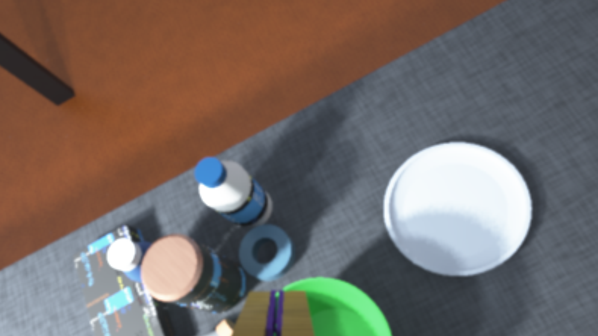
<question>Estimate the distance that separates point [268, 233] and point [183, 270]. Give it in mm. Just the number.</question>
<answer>129</answer>
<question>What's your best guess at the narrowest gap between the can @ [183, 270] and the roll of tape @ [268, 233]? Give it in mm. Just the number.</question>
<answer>6</answer>
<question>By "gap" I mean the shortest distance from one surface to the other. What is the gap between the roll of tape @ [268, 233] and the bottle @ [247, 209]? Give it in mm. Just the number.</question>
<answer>7</answer>
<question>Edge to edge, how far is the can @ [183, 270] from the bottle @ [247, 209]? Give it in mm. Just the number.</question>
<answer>41</answer>
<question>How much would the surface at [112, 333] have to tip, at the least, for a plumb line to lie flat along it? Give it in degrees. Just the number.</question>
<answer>90</answer>
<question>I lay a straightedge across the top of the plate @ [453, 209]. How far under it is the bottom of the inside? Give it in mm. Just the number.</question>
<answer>8</answer>
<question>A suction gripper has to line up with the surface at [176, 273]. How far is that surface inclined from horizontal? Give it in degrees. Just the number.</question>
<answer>0</answer>
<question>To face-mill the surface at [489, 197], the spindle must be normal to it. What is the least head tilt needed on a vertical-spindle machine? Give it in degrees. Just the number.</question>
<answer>0</answer>
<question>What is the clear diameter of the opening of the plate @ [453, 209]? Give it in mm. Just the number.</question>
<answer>142</answer>
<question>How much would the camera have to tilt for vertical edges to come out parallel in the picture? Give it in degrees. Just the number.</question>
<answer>62</answer>
